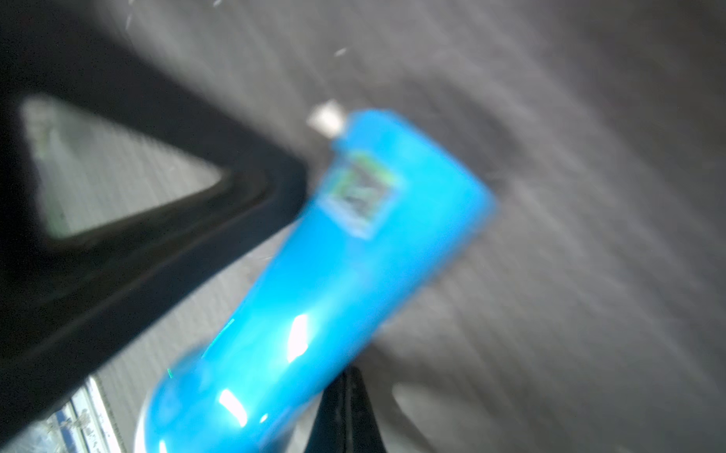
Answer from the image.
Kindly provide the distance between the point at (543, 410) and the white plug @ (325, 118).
10.6 centimeters

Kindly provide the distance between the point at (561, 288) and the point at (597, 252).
1.2 centimeters

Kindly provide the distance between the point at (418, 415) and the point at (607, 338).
5.6 centimeters

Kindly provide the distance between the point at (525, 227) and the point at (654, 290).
2.9 centimeters

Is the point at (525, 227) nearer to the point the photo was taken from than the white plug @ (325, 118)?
yes

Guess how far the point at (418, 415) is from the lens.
8.6 centimeters

